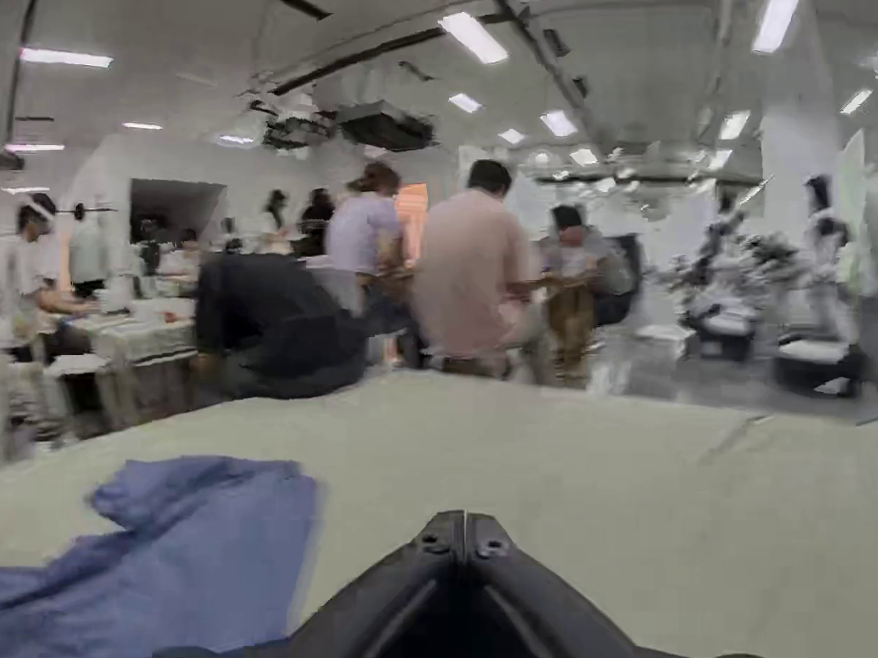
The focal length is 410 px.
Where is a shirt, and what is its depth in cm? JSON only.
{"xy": [474, 252], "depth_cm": 145.4}
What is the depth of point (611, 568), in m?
0.382
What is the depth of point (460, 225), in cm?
148.5
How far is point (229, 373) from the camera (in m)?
1.047
